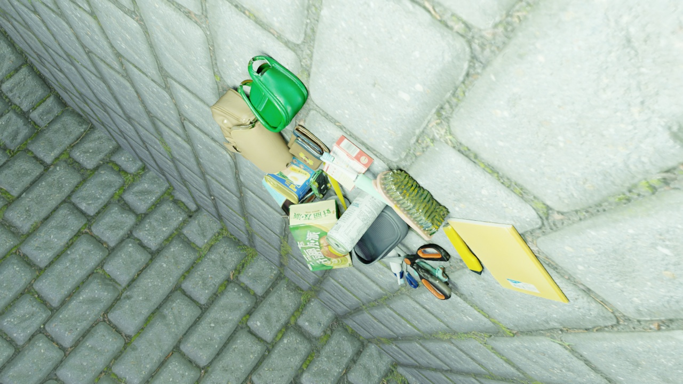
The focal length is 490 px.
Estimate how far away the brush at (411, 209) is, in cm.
87.7
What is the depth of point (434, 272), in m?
1.141
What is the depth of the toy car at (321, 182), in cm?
114.0
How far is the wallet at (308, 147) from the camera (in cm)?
103.6
